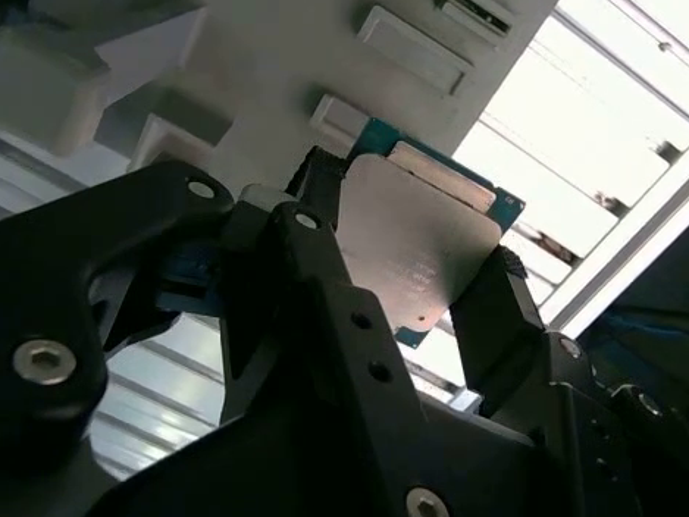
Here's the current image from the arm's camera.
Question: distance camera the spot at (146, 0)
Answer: Close to 27.9 centimetres.

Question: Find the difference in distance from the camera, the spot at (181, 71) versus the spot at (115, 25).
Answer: About 9.0 centimetres further away.

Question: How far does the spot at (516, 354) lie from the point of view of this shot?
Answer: Approximately 13.0 centimetres.

